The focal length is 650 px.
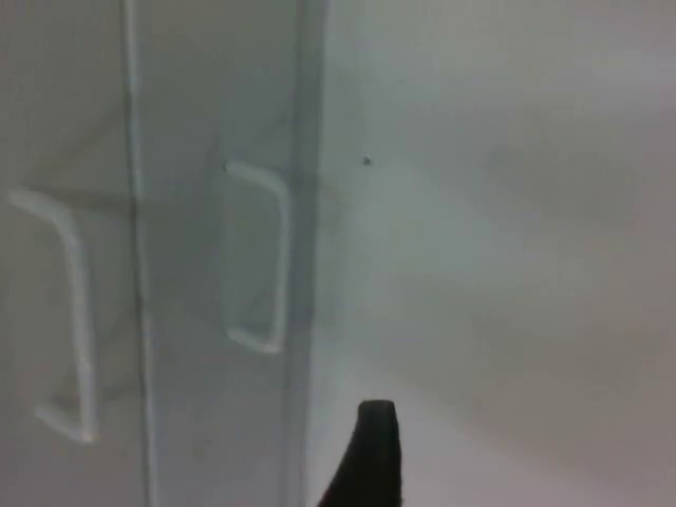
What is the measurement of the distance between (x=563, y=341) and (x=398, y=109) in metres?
0.104

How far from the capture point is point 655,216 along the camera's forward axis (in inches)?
7.93

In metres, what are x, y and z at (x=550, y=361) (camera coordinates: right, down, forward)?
(0.074, 0.034, 0.231)

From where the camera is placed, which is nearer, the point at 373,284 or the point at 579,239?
the point at 579,239

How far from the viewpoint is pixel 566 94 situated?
0.688ft

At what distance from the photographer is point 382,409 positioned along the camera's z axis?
112mm

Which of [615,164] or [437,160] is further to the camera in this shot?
[437,160]

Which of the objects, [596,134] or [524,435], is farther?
[524,435]

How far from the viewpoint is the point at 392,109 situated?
24.8 cm

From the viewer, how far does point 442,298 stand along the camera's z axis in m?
0.253

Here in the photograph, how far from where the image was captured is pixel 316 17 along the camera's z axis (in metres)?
0.248

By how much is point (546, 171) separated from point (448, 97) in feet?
0.147

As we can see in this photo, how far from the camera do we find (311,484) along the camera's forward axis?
31.3 cm

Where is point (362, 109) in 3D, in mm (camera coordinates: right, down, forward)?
(8, -61, 256)

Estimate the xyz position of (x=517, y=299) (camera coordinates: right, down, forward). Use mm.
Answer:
(63, 12, 234)

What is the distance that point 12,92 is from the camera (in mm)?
165

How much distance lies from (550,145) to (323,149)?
9.4cm

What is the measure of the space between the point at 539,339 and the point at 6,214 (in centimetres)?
17.4

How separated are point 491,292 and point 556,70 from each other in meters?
0.079

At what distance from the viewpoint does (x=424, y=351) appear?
0.263 metres

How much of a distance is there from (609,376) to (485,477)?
0.229ft
